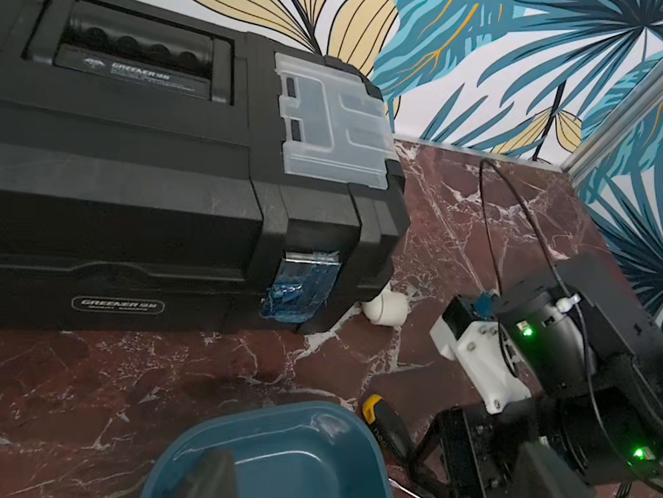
Robot, how far forward along the gripper's pointing direction is the black toolbox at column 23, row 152 from your fingertips? -> 16.2 centimetres.
sideways and vertical correction to aim the gripper at the black toolbox? -> Left by 18.6 centimetres, up by 0.7 centimetres.
